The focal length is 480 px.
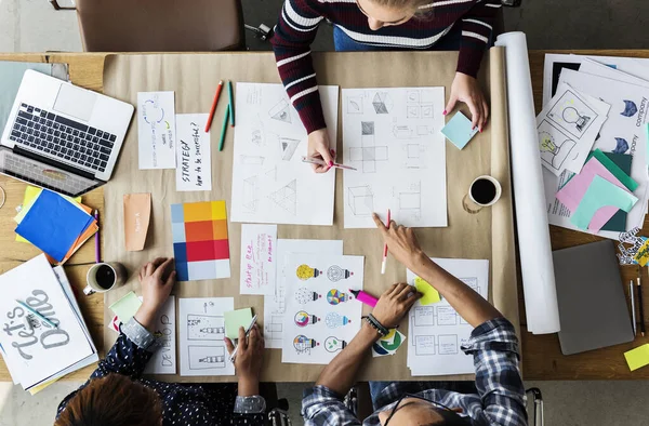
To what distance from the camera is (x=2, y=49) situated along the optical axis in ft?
6.77

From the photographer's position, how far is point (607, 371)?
117 centimetres

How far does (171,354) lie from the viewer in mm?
1203

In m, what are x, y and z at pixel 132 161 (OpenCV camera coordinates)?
(-0.49, -0.13, 1.23)

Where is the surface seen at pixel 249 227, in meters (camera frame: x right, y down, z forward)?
(-0.19, 0.04, 1.21)

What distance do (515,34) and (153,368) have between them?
4.00ft

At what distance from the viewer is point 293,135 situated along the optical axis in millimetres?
1227

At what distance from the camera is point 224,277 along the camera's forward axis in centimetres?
121

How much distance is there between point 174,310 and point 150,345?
10cm

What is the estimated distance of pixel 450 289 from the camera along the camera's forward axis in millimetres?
1118

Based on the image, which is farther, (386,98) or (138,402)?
(386,98)

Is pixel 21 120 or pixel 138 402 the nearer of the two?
pixel 138 402

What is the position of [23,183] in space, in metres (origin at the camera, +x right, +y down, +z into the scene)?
(-0.78, -0.08, 1.25)

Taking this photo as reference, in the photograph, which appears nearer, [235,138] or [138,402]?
[138,402]

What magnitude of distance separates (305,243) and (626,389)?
5.08 feet

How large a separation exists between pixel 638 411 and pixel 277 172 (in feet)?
5.75

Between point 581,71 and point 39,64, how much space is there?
140 cm

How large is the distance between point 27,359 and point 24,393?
0.95 meters

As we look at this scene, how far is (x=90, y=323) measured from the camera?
123 cm

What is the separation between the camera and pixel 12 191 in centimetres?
125

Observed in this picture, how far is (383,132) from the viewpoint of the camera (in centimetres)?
122
